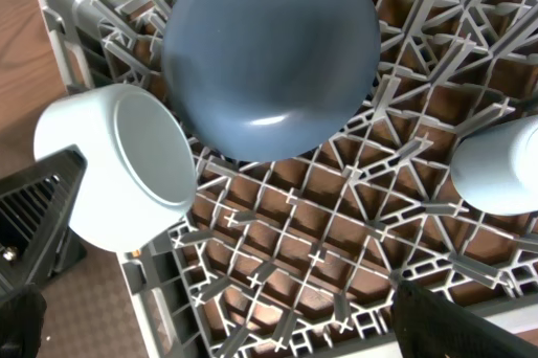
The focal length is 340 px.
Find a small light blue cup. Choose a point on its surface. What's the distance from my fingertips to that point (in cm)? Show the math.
Where the fingertips would meet: pixel (219, 311), depth ≈ 9.5 cm
Small light blue cup: pixel (506, 162), depth ≈ 22.2 cm
Forward = object depth - fingertip depth = 22.2 - 9.5 = 12.7 cm
Right of the fingertips ≈ 19.0 cm
Down from the fingertips ≈ -5.1 cm
Distance = √(forward² + right² + down²) = √(12.7² + 19.0² + (-5.1)²) = 23.4 cm
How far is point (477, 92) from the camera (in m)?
0.300
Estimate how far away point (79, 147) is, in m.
0.197
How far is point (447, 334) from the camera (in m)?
0.072
